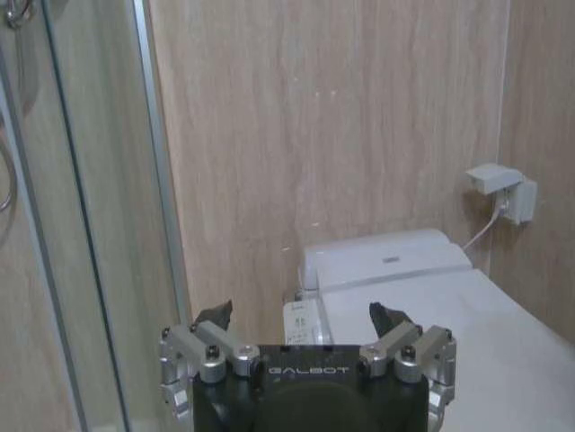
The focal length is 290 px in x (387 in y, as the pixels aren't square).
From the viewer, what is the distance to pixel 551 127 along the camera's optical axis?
31.16 inches

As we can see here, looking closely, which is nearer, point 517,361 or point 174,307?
point 517,361

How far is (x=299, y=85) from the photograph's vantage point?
88.9 cm

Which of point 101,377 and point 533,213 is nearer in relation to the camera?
point 533,213

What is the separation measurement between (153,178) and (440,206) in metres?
0.932

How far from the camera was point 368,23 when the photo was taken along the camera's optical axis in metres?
0.867

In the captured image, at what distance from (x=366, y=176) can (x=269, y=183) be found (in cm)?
31.6

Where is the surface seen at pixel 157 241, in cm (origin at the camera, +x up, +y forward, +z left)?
(-4.7, 85.6, 38.4)

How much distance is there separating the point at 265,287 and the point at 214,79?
0.521 metres

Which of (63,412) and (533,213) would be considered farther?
(63,412)

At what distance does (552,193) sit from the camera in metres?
0.803

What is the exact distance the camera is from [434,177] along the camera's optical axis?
3.227 feet

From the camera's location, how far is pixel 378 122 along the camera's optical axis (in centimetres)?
93.1

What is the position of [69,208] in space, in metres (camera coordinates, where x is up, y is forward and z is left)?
(0.027, 0.867, 0.651)

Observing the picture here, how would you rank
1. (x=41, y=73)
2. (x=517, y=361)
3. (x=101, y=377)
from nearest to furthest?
(x=517, y=361)
(x=41, y=73)
(x=101, y=377)

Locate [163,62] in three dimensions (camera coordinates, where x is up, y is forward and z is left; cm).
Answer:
(34.4, 85.0, 36.6)

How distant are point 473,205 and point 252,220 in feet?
2.530

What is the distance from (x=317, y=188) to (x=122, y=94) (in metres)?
0.592

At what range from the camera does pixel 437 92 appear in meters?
0.927

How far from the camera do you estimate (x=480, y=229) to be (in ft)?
3.397

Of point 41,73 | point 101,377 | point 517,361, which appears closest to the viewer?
point 517,361

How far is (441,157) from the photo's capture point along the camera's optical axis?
0.971 meters

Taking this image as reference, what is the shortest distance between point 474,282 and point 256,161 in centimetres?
63.4
